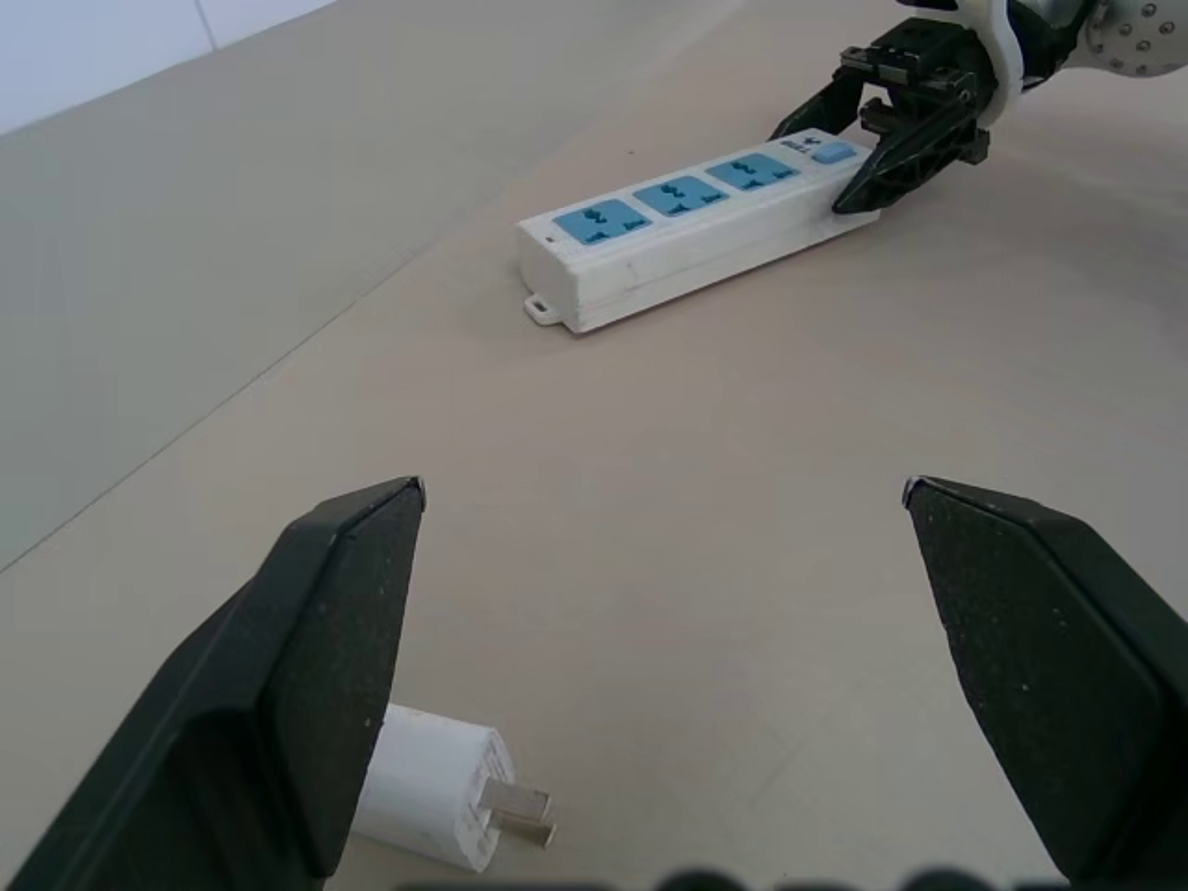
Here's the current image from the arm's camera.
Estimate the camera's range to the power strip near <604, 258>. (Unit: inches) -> ~11.5 in
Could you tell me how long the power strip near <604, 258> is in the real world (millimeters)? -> ~149 mm
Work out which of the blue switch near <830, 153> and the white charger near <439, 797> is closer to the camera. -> the white charger
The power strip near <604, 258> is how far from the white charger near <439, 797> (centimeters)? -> ~20.6 cm
